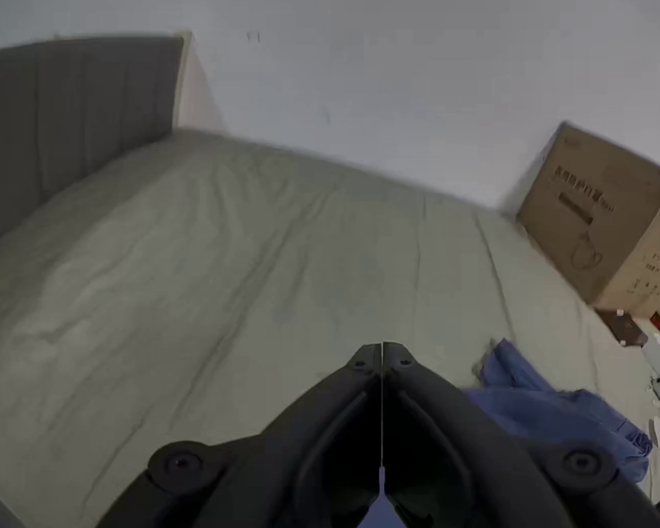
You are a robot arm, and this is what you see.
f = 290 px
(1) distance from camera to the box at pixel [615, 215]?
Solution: 22.5 in
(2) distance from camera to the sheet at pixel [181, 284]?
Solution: 16.6 in
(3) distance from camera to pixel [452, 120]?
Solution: 35.4 in
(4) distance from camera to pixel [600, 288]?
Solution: 24.0 in
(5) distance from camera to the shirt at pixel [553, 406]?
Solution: 12.3 in
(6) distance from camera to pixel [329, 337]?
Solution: 16.3 in
